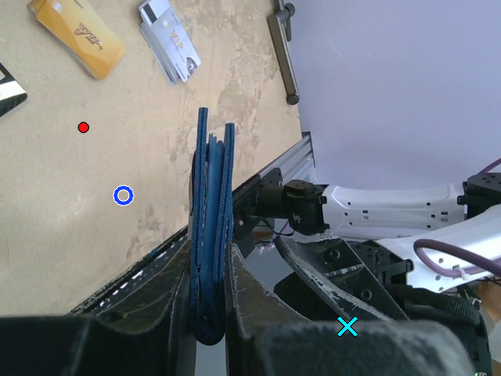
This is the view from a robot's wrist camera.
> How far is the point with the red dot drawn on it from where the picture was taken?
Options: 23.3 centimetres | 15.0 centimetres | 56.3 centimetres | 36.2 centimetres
36.2 centimetres
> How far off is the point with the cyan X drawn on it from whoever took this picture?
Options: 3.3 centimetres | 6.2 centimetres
3.3 centimetres
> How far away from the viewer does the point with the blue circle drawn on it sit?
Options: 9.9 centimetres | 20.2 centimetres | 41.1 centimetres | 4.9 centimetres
41.1 centimetres
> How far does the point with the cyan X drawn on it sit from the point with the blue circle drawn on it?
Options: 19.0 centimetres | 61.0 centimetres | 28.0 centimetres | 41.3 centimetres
41.3 centimetres
